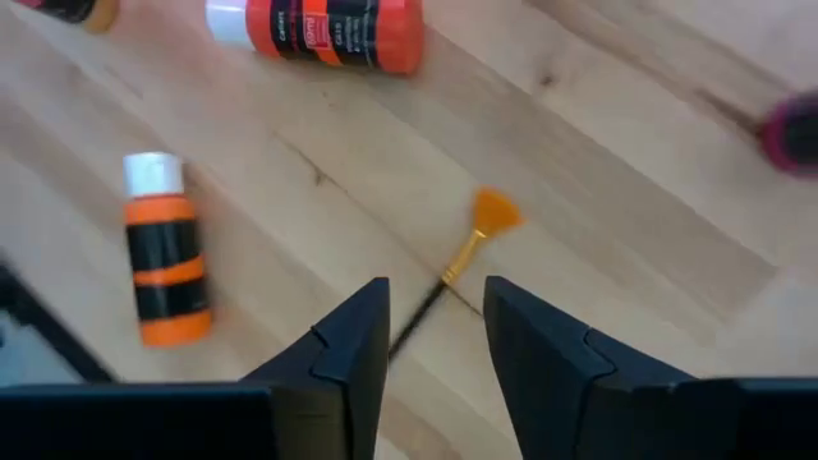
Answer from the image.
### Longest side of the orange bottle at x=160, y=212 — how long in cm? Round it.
around 10 centimeters

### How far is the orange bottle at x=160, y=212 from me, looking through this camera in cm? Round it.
around 21 centimeters

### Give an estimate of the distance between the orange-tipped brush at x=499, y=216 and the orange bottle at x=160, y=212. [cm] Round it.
around 17 centimeters

